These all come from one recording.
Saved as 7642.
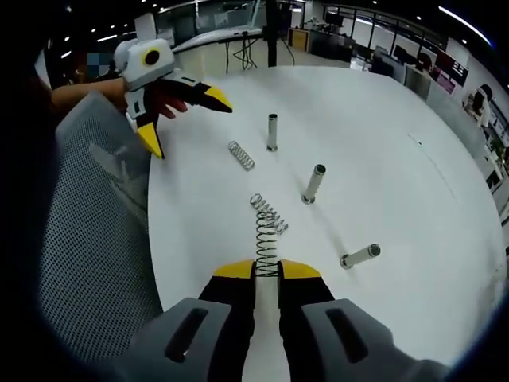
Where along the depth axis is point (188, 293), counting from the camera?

roughly 0.141 m

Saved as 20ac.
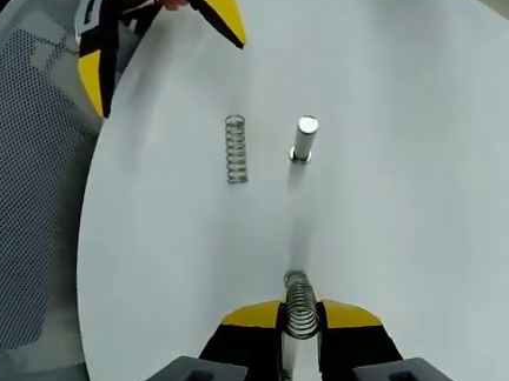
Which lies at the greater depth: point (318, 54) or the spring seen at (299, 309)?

point (318, 54)

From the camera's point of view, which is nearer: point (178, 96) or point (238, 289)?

point (238, 289)

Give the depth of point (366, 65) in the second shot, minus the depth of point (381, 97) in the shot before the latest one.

-0.204 m

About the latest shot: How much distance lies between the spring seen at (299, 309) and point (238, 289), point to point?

roughly 0.072 m

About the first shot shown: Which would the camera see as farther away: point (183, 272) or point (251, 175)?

point (251, 175)

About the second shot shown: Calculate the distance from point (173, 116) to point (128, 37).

roughly 0.146 m

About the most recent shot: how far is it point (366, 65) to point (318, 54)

roughly 0.048 m

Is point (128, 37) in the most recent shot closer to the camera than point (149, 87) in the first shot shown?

no

